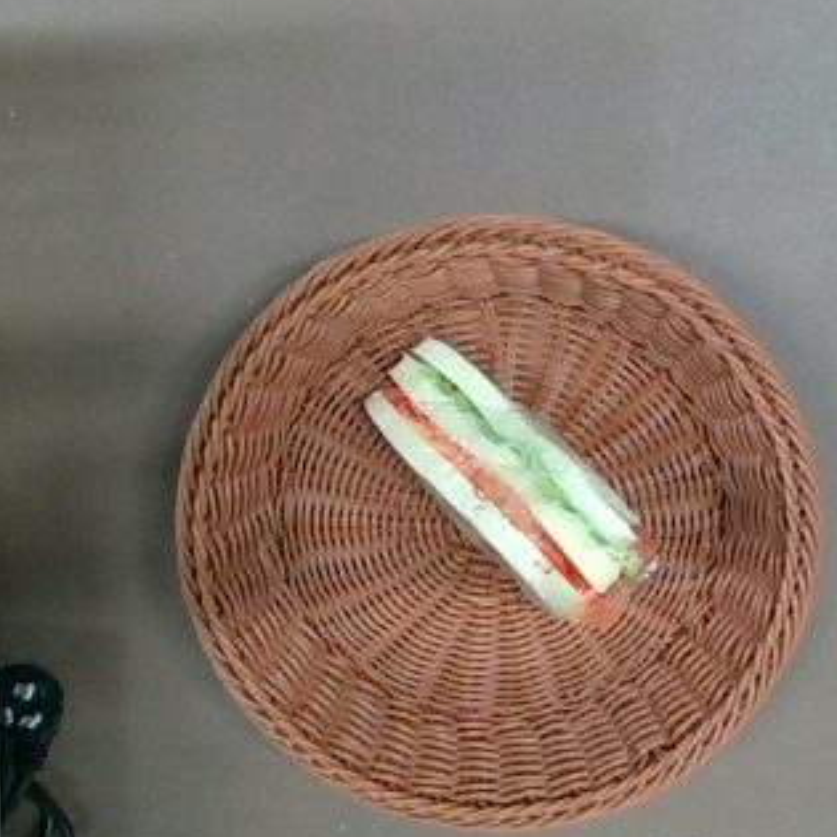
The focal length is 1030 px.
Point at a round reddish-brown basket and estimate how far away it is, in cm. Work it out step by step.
Location: (264, 601)
Endpoints: (176, 523), (819, 523)
Size in the image = 819 - 176 = 643 px
Actual size ≈ 29.0 cm
Distance = focal length · actual size / size in the image = 1030 · 29.0 / 643 = 46.5 cm
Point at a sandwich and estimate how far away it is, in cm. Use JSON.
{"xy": [506, 482], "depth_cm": 41.8}
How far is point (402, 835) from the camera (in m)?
0.566
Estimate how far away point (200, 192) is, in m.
0.482
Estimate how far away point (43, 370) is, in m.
0.503
